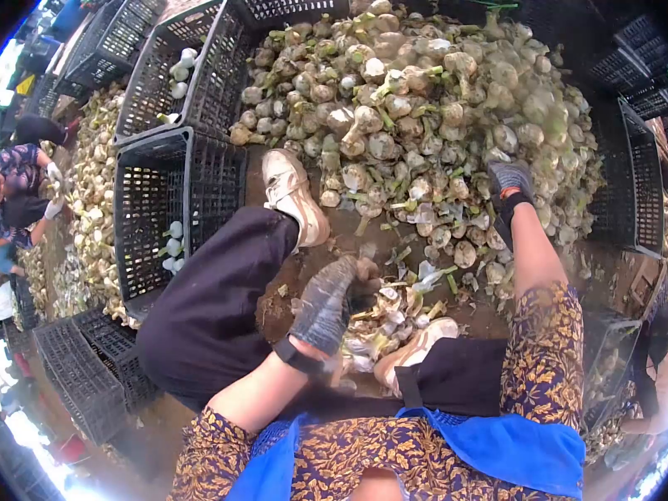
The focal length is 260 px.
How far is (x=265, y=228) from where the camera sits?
0.451 metres

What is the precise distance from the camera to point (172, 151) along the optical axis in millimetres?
527

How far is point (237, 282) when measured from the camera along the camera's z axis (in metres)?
0.360

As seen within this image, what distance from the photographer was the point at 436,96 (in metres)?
0.434

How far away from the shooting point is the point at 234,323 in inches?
12.99

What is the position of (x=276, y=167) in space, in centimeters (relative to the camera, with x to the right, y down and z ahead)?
(-12.3, -17.9, 52.6)

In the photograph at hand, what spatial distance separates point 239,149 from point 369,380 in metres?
0.721

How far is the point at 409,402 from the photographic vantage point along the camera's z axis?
0.336 metres

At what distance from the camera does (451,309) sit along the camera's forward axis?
0.599 meters

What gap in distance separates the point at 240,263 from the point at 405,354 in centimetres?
42.1

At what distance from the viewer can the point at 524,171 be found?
0.320 metres

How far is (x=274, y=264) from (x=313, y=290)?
0.175m

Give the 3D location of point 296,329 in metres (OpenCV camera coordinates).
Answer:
(-0.042, 0.088, 0.277)

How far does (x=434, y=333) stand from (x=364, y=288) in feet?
1.088

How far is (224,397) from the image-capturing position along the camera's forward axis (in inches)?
10.26

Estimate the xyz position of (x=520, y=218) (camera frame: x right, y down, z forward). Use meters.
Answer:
(0.254, -0.045, 0.281)

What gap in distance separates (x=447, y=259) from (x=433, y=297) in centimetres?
10.2

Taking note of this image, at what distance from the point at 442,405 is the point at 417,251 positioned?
0.360 meters
